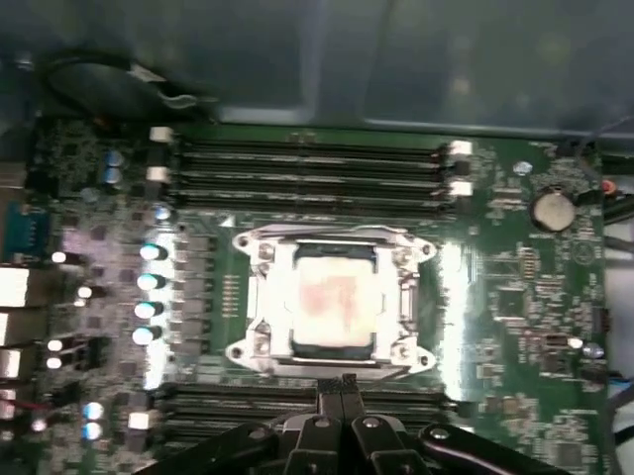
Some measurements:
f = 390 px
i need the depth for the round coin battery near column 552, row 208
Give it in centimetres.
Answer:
It's about 20.2 centimeters away.
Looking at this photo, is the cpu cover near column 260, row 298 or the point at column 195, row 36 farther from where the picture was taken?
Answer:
the cpu cover near column 260, row 298
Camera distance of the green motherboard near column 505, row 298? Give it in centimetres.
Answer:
About 20.2 centimeters from the camera.
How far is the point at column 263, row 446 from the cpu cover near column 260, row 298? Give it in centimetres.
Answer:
I get 10.0 centimeters.
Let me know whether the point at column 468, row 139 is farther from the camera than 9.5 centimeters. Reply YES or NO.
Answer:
YES
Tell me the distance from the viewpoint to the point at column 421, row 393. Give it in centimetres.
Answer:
About 19.4 centimeters from the camera.
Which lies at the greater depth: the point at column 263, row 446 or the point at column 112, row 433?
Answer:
It would be the point at column 112, row 433.
